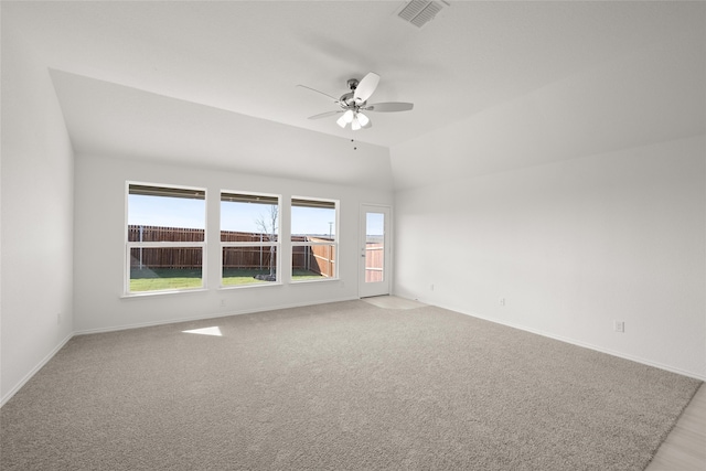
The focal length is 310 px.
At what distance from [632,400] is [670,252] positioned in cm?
168

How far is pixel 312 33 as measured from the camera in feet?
7.57

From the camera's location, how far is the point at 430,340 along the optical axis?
391 centimetres

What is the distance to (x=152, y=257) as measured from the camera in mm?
4520

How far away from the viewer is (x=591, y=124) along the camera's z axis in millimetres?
3363

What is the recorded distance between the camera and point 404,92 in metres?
3.21

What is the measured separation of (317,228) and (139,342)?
3.28 metres

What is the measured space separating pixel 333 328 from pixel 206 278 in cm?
214

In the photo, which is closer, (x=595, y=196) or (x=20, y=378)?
(x=20, y=378)

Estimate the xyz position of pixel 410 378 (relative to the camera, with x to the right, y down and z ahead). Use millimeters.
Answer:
(534, 1322, 2848)

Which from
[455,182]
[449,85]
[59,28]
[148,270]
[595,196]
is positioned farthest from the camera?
[455,182]

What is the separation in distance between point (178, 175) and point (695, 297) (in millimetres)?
6309

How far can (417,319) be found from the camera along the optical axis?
4867 millimetres

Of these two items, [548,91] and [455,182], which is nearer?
[548,91]

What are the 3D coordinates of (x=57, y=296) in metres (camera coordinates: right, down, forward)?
(-3.21, 0.66, 3.36)

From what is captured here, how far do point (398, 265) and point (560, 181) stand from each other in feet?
11.2

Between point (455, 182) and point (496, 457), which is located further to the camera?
point (455, 182)

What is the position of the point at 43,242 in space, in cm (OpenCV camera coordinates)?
(-293, 6, 292)

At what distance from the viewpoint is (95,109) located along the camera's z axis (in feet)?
11.2

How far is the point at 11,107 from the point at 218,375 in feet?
8.75

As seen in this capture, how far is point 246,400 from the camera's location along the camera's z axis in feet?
7.99

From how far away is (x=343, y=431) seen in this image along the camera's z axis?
2.07 m

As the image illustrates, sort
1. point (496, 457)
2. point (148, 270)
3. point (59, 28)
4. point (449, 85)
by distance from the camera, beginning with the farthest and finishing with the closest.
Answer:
point (148, 270) → point (449, 85) → point (59, 28) → point (496, 457)
